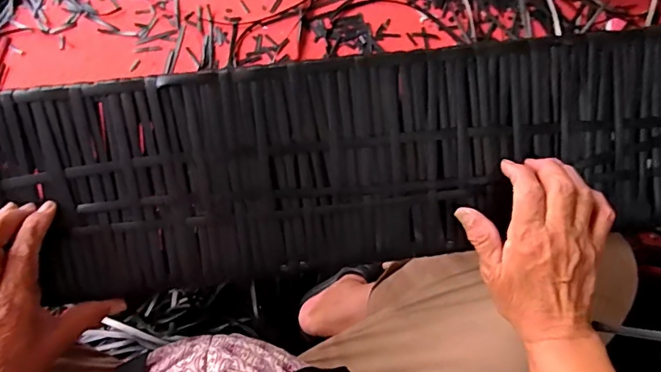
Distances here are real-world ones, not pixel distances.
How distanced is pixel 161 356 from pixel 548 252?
0.332m

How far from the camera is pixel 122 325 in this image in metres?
0.789

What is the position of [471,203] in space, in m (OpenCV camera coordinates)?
(0.128, 0.015, 0.419)

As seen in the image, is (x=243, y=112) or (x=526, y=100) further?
(x=526, y=100)

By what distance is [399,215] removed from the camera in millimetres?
412

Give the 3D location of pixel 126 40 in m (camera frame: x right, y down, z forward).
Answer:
(-0.444, -0.316, 0.937)

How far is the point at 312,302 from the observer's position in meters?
0.768

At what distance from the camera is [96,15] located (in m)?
0.945

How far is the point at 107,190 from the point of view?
1.213 feet

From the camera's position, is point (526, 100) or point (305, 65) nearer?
point (305, 65)

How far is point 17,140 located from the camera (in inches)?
13.81

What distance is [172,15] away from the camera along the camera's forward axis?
0.960 metres

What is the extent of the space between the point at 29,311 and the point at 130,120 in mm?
166

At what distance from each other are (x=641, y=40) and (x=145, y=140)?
44.2 centimetres

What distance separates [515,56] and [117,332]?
0.767 meters

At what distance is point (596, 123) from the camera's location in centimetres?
42.0

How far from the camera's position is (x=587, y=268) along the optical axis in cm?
37.6

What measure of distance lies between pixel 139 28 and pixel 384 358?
854mm

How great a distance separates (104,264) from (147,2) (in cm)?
77.0

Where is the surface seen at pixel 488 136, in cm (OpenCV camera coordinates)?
(14.1, -4.5, 40.7)
